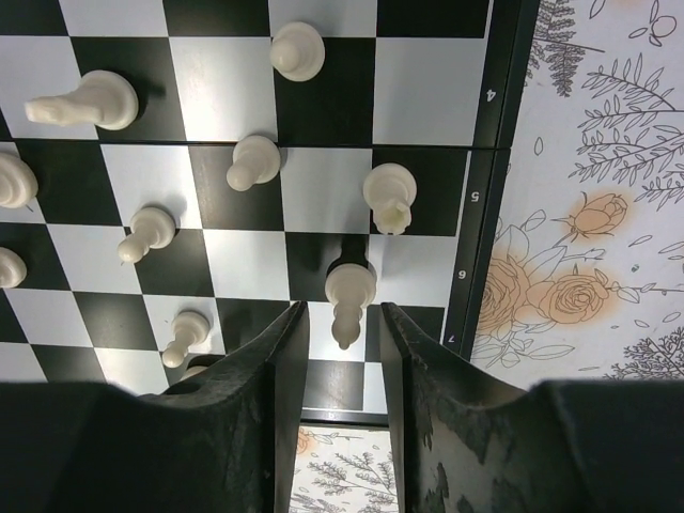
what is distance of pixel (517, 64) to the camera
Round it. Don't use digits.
Thirteen centimetres.
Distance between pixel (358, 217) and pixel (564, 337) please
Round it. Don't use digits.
Twelve centimetres.
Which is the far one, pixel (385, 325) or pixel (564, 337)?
Pixel (564, 337).
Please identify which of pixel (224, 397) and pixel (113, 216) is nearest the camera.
Pixel (224, 397).
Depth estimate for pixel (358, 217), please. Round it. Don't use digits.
Fifteen centimetres.
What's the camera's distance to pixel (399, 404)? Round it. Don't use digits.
Nine centimetres.
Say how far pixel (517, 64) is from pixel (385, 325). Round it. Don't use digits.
Nine centimetres.
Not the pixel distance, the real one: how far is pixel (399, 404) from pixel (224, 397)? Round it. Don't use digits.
Four centimetres.
